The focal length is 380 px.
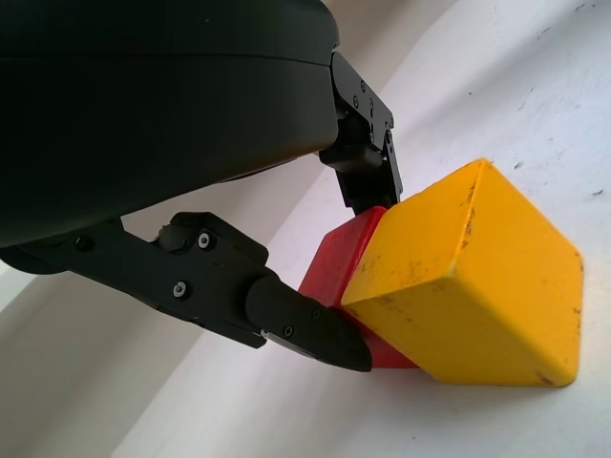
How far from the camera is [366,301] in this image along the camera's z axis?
10.7cm

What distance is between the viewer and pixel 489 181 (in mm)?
102
